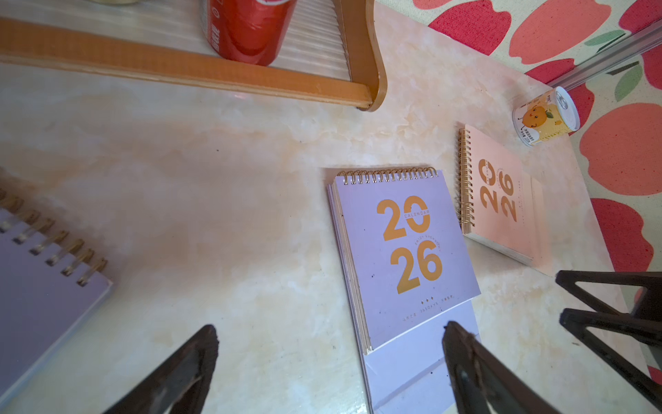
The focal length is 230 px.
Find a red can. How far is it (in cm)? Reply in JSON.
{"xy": [244, 26], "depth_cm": 15.7}
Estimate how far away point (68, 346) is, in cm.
12.2
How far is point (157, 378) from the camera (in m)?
0.067
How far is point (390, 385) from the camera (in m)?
0.197
